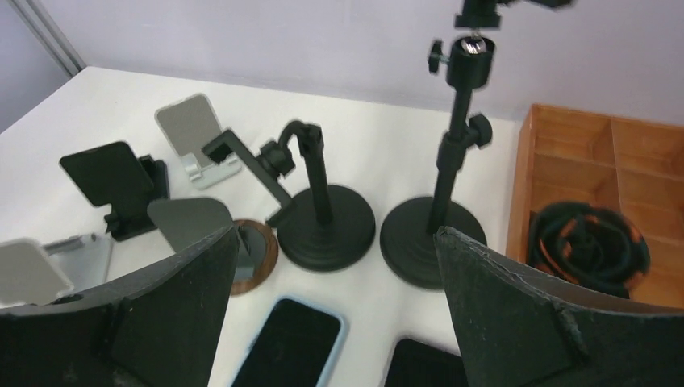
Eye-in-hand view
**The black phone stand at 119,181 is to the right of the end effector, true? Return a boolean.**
False

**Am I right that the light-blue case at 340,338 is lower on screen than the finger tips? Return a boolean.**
True.

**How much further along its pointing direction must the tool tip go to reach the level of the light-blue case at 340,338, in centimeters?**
To be level with the light-blue case at 340,338, the gripper must still advance 1.7 centimeters.

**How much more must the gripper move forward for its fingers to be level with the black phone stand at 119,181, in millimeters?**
The forward offset of the black phone stand at 119,181 from the gripper's fingertips along the approach axis is 172 millimeters.

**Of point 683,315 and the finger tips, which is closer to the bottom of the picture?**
Point 683,315 is nearer the bottom of the picture than the finger tips.

